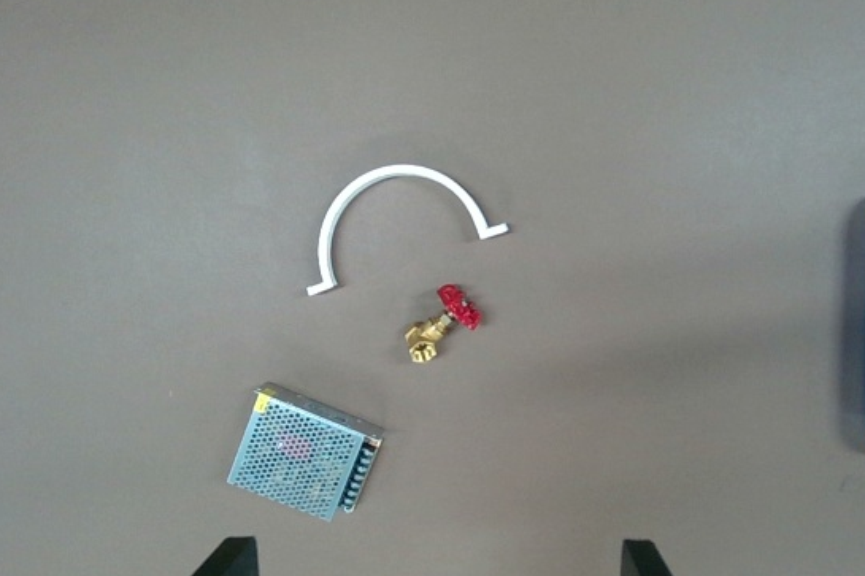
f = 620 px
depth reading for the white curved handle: 0.578 m.
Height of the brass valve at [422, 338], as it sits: 0.044 m.
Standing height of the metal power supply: 0.036 m.
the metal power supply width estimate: 0.125 m.
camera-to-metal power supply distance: 0.602 m.
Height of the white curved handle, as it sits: 0.021 m.
